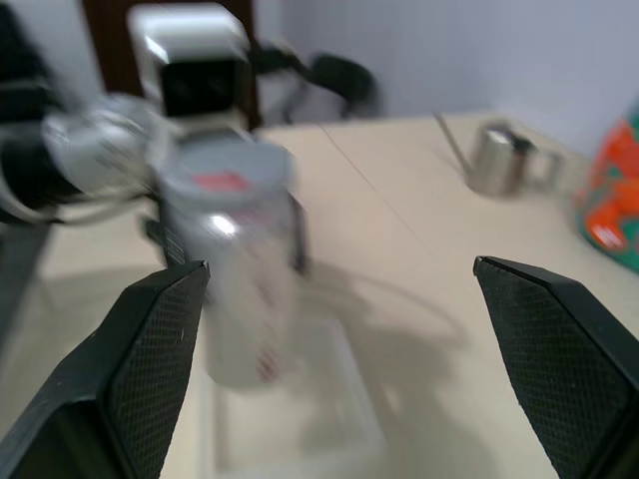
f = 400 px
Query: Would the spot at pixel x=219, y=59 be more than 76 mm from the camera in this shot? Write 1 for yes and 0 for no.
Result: 1
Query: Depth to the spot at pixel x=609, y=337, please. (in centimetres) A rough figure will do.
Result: 6 cm
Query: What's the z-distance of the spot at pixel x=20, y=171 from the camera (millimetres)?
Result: 254 mm
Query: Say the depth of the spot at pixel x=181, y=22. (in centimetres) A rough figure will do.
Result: 17 cm
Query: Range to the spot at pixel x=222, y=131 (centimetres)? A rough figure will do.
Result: 20 cm
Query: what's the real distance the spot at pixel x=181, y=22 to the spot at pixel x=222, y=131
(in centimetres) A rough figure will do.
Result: 5 cm
